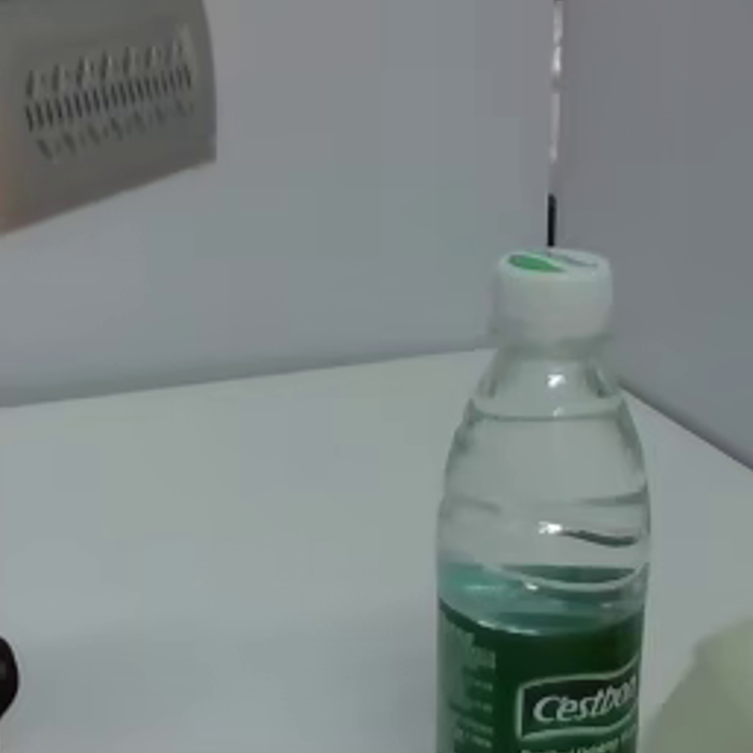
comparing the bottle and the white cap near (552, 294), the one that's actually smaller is the white cap.
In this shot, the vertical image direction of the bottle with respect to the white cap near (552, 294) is down.
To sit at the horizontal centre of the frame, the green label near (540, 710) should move left.
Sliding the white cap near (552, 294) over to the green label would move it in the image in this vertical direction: down.
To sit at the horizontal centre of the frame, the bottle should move left.
